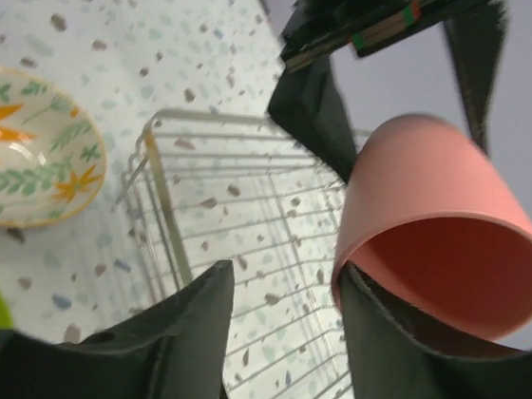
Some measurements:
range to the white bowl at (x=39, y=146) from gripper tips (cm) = 26.9
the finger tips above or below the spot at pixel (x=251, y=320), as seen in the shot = above
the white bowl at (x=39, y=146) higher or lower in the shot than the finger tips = higher
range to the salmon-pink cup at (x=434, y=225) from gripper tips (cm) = 9.2
